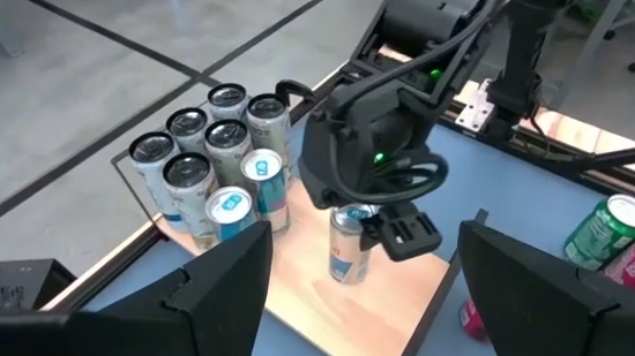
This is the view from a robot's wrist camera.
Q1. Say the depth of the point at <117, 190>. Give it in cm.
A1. 182.8 cm.

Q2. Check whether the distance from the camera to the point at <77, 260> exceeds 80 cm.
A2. Yes.

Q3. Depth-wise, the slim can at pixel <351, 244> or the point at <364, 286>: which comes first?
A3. The slim can at pixel <351, 244>.

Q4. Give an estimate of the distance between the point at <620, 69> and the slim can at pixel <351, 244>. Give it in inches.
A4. 121.3 in.

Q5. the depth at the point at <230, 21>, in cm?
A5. 289.0 cm.

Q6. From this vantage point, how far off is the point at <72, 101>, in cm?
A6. 226.7 cm.

